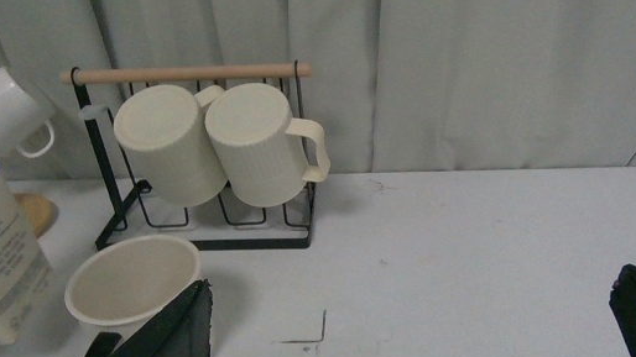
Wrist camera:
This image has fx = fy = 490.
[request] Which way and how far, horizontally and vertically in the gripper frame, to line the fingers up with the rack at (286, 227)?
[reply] left by 8.0 cm and down by 25.0 cm
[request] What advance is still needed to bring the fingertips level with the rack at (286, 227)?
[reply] roughly 35.7 cm
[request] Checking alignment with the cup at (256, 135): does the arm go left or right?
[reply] left
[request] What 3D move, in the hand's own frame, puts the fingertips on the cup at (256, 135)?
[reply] left by 8.9 cm, down by 11.1 cm and forward by 29.8 cm
